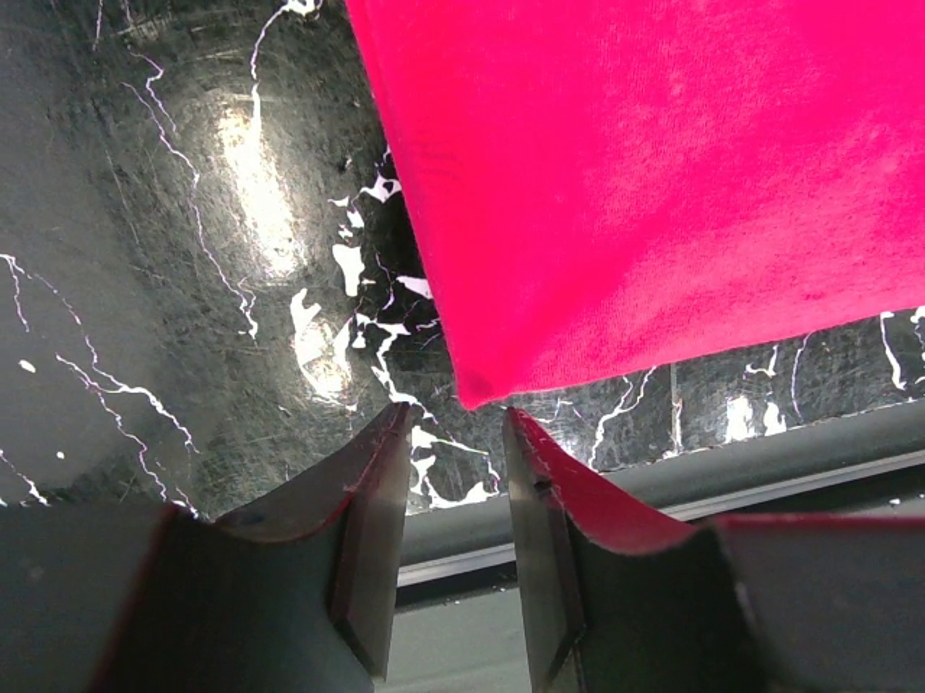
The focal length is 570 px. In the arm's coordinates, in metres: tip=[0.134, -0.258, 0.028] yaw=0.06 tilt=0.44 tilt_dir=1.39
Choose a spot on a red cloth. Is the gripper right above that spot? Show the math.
Red cloth: pixel (646, 184)
Spot straight below the gripper: (451, 387)
Offset right in the picture ≈ 0.047 m
Offset up in the picture ≈ 0.060 m
Picture right, in the arm's axes = (cos(yaw), sin(yaw)) = (cos(0.06), sin(0.06)) = (0.998, 0.060)
Picture up, in the arm's axes = (-sin(yaw), cos(yaw)) = (-0.060, 0.998)
Move = offset right × picture right + offset up × picture up = 0.047 × (0.998, 0.060) + 0.060 × (-0.060, 0.998) = (0.043, 0.063) m
Target = tip + move = (0.134, -0.258) + (0.043, 0.063) = (0.177, -0.195) m
Length of the move = √(0.043² + 0.063²) = 0.076 m
Lined up (within 0.02 m)? 0.076 ≥ 0.02, so no
